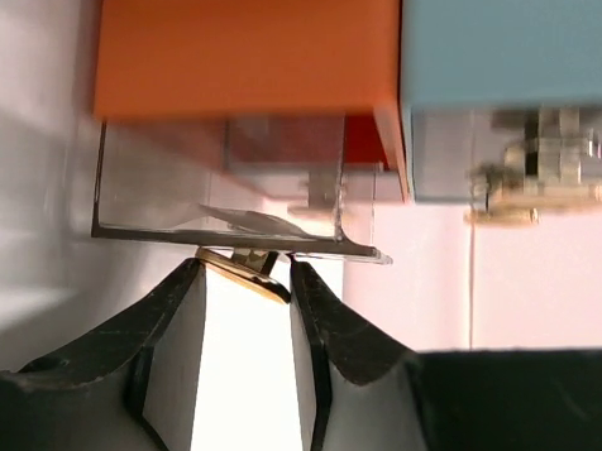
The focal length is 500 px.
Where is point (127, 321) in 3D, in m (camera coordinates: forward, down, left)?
(0.094, 0.019, 0.034)

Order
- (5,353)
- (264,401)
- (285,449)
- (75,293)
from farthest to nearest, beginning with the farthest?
(285,449) → (264,401) → (75,293) → (5,353)

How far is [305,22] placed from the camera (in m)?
0.102

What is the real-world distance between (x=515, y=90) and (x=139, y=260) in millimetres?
108

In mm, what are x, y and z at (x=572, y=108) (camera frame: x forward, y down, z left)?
(105, -24, -55)

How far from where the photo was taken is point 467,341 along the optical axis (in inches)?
21.71

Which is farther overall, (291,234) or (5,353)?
(291,234)

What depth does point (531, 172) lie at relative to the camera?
0.124m

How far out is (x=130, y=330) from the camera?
0.290ft

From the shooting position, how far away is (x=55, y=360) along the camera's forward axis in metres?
0.072

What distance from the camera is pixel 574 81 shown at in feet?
0.299

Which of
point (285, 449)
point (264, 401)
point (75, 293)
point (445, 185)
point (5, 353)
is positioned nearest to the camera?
point (5, 353)

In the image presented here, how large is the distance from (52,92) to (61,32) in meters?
0.015

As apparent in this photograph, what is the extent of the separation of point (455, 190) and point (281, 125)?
107 millimetres

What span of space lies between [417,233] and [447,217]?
36mm

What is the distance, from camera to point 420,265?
57.2cm

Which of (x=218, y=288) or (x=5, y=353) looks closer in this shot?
(x=5, y=353)

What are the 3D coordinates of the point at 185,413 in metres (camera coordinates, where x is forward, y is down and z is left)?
(0.104, 0.040, 0.025)

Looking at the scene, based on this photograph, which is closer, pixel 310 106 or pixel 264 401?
pixel 310 106

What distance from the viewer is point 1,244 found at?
9.5cm

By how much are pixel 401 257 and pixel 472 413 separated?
21.84 inches

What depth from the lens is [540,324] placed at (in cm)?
53.9

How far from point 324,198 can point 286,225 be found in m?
0.012
